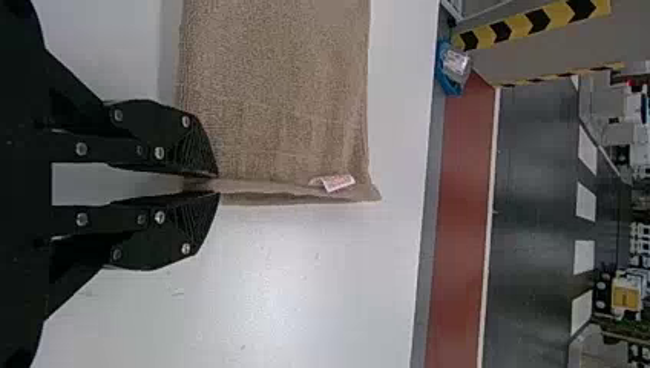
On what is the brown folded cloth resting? The brown folded cloth is resting on a white surface.
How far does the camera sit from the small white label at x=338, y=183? Around 26.7 cm.
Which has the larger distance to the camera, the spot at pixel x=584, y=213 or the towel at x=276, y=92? The spot at pixel x=584, y=213 is the farther one.
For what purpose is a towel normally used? Drying or wiping things.
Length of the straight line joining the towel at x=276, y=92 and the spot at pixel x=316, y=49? I get 5.5 cm.
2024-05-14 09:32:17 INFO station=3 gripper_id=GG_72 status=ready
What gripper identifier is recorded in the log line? The gripper identifier recorded in the log line is GG_72.
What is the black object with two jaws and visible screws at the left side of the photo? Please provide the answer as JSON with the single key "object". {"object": "gripper"}
